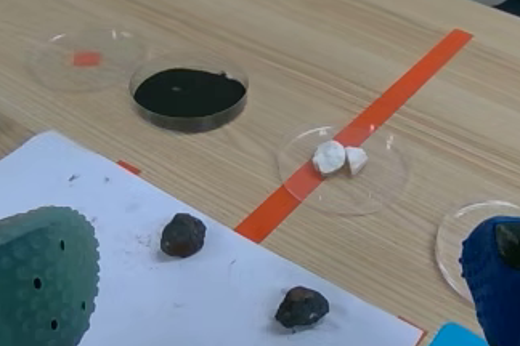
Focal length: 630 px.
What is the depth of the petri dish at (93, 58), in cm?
50.4
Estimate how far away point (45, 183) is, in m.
0.41
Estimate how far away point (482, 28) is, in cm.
58.8
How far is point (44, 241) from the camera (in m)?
0.11
